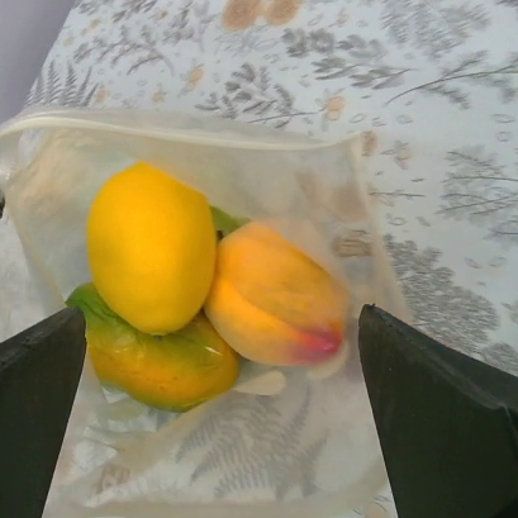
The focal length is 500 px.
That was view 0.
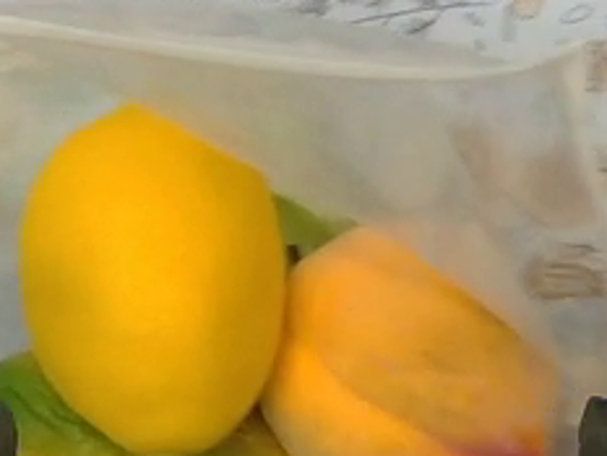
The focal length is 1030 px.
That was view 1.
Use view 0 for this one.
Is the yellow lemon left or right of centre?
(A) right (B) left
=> B
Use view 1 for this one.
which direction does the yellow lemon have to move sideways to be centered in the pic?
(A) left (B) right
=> B
